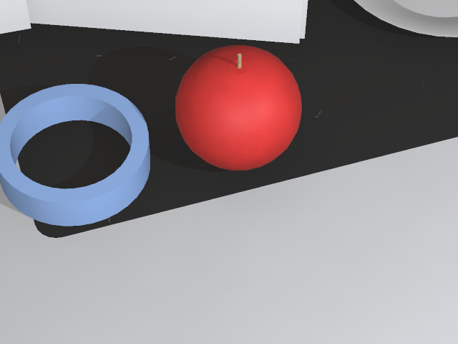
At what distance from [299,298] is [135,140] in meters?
0.144

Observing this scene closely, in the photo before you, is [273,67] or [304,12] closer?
[273,67]

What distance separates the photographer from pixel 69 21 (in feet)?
2.571

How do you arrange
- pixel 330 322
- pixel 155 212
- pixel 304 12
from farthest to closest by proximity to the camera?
1. pixel 304 12
2. pixel 155 212
3. pixel 330 322

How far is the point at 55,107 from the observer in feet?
2.356

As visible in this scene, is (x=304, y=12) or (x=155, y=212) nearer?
(x=155, y=212)

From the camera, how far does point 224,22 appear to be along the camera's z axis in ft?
2.525

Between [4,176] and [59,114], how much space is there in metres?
0.071

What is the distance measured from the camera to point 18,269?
2.160 ft

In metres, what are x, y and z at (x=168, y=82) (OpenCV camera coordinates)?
(-0.041, -0.061, 0.754)

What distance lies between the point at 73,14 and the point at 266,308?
0.268 m

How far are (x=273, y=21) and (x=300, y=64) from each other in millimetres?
35

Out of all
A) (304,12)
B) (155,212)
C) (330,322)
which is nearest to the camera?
(330,322)

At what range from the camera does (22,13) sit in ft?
2.523

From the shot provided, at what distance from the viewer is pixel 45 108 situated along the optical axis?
2.343ft

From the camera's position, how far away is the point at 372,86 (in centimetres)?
75.4

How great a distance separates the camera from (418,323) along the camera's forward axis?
2.093 feet

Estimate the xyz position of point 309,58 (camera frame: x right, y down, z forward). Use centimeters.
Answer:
(5.6, -7.9, 77.0)

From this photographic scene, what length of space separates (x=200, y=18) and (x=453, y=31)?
0.576 feet

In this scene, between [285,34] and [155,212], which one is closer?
[155,212]

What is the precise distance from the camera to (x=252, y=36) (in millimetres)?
778

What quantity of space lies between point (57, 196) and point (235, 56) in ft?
0.448

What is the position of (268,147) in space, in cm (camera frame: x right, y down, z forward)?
(2.4, -1.5, 66.7)
